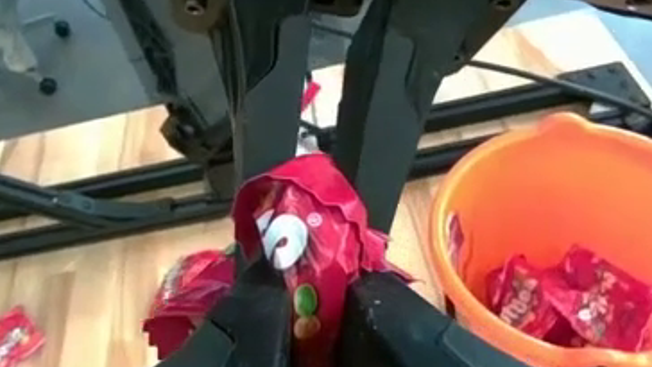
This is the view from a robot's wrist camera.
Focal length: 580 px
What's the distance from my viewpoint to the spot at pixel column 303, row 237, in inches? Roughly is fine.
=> 4 inches
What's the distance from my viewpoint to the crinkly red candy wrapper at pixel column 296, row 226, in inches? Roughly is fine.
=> 4 inches
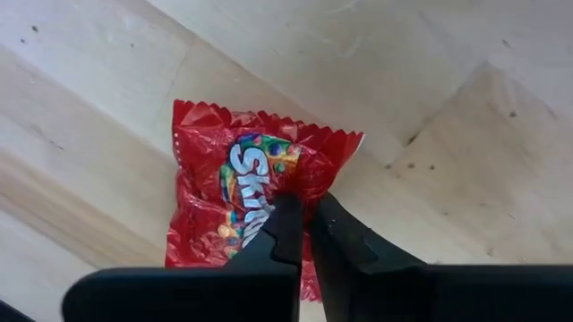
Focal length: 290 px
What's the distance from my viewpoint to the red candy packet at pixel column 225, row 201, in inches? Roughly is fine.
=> 3 inches
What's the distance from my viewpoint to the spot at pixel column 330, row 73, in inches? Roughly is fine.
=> 3 inches
